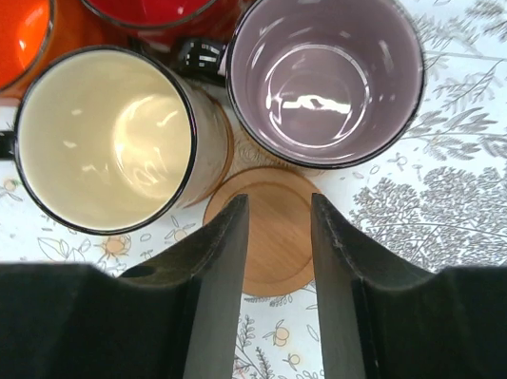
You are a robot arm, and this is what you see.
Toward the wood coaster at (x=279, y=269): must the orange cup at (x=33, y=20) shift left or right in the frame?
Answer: right
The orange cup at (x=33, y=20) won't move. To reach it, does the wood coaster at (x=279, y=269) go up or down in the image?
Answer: up
